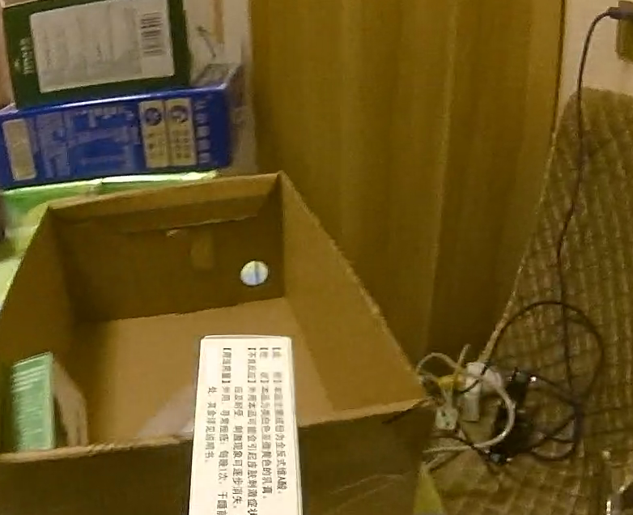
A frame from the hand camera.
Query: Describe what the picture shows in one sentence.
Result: A white box with Chinese text is in front of an open brown carton, with a green box inside the carton, blue and dark green packages stacked behind it, and cables lying on a quilted surface to the right.
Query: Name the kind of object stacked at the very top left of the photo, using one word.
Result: Box
Query: What's the depth of the green-and-white packet at pixel (29, 399) in this frame? Give it in cm.
Result: About 29.0 centimeters.
Query: What's the depth of the long white medicine box at pixel (248, 500) in this frame? Give it in cm.
Result: The camera is 11.4 centimeters from the long white medicine box at pixel (248, 500).
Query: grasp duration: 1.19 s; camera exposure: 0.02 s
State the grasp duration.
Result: 1.19 s
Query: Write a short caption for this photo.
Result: An open cardboard box sits near stacked packages and a tangle of cables.
Query: Give me the depth of the spot at (352, 237). Give it in cm.
Result: That's 95.6 centimeters.
